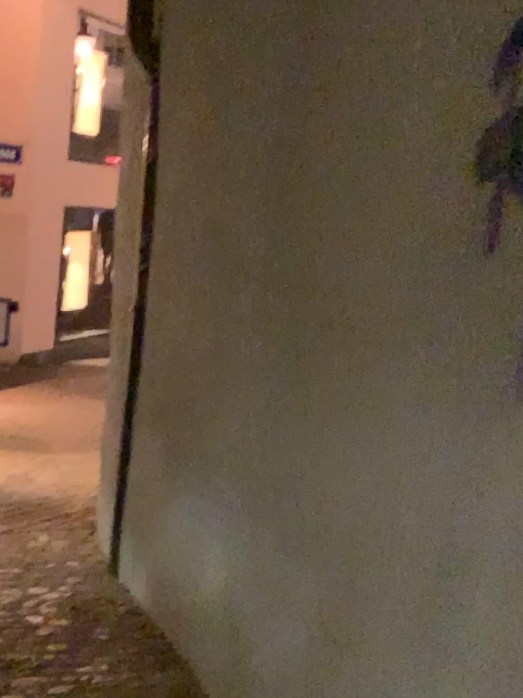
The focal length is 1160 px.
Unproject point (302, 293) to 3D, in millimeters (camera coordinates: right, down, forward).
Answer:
(101, -135, 2927)

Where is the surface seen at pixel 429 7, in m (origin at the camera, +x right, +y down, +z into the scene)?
(0.32, -0.65, 2.32)

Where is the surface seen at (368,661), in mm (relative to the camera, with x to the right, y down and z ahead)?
(217, 632, 2339)

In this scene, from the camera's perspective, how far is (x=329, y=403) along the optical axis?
2.71m

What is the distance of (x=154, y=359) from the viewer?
459 cm

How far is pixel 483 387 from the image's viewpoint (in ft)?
6.58

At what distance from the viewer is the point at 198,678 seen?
3.56m

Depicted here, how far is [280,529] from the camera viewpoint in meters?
2.96

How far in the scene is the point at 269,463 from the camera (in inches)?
122

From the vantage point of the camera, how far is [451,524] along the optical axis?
2.07 meters

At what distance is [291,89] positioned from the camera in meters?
3.04

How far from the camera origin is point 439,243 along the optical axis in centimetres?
220

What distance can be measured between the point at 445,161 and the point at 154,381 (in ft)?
8.32
